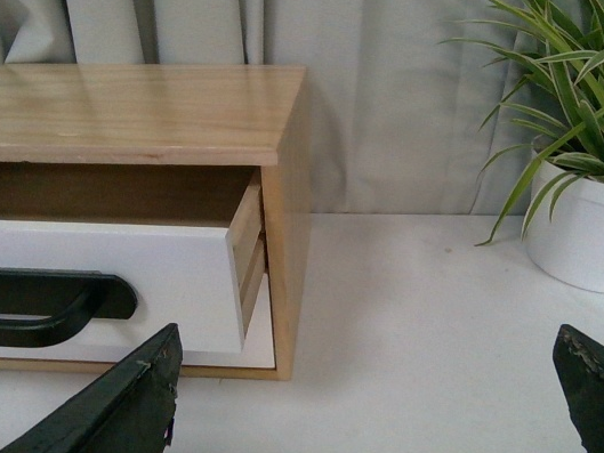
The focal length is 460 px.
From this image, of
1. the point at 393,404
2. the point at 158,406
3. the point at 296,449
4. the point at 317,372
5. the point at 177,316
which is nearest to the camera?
the point at 158,406

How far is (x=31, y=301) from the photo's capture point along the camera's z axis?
244mm

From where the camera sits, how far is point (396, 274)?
20.54 inches

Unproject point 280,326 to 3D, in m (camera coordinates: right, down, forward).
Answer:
(-0.017, 0.079, 0.356)

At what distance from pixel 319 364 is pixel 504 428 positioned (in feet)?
0.52

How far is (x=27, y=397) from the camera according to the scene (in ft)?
1.25

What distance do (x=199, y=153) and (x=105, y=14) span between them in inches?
13.08

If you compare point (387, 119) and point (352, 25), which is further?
point (387, 119)

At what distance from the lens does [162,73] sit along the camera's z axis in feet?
1.61

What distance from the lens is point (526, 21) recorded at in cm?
40.4

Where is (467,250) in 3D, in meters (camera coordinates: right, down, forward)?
(0.206, 0.030, 0.558)

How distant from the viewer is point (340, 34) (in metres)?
0.51

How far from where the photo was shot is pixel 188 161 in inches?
11.34

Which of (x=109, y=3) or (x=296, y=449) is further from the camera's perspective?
(x=109, y=3)

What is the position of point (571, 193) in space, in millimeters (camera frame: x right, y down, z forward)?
(269, -33, 441)

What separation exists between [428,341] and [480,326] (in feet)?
0.20

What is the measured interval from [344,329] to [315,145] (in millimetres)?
251

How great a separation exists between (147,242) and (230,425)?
0.20 metres

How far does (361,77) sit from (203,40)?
18.6 centimetres

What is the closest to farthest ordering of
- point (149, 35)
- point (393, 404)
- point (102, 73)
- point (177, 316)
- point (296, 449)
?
point (177, 316) < point (296, 449) < point (393, 404) < point (102, 73) < point (149, 35)

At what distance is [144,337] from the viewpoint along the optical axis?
25.7 cm

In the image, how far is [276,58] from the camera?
0.53 metres
